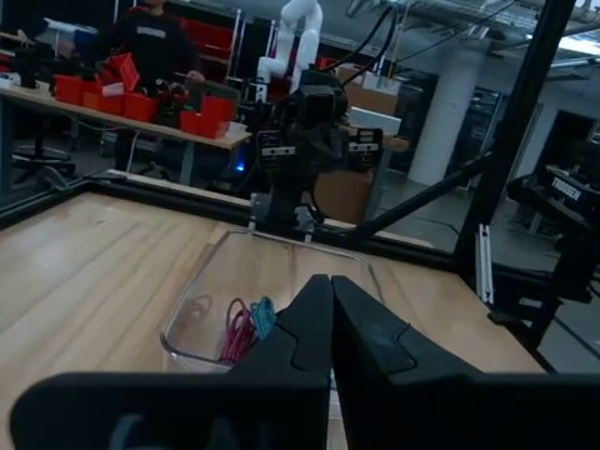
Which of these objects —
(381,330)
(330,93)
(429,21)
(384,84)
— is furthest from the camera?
(429,21)

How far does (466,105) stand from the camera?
4.96 m

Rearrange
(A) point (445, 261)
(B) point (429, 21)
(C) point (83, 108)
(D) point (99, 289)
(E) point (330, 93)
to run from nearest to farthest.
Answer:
(D) point (99, 289) → (E) point (330, 93) → (A) point (445, 261) → (C) point (83, 108) → (B) point (429, 21)

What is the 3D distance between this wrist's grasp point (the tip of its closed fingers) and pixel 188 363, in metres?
0.30

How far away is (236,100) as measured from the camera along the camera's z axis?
2.40 m

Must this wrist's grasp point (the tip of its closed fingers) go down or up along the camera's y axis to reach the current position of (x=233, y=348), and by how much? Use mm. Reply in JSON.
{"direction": "down", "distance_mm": 100}

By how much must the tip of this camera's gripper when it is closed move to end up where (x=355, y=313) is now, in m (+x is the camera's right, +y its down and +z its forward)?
(0.002, -0.002, -0.027)

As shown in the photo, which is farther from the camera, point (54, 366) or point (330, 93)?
point (330, 93)

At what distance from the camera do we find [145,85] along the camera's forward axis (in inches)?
90.58

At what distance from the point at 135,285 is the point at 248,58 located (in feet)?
13.23

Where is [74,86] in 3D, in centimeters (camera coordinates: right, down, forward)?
(-121.1, -74.1, 215.6)

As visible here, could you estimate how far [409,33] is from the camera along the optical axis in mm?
4967

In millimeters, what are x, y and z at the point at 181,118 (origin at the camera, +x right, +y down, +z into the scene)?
(-630, -570, 2156)

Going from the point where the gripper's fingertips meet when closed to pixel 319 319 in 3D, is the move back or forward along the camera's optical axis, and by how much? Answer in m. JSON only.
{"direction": "back", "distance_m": 0.032}

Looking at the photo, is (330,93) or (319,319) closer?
(319,319)

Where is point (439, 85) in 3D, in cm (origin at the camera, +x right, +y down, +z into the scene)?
(172.6, -172.6, 501.5)

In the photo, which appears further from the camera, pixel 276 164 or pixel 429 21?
pixel 429 21

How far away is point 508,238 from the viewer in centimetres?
508.0

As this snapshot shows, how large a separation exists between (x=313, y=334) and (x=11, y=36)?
4709mm

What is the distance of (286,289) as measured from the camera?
1.842 feet

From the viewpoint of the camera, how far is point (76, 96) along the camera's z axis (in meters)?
2.17

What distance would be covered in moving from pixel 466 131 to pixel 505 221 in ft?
5.09

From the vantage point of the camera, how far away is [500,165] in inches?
29.15

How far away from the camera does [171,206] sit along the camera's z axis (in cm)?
75.9

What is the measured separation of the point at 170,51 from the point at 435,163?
3.69 metres

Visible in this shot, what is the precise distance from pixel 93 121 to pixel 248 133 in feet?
3.18
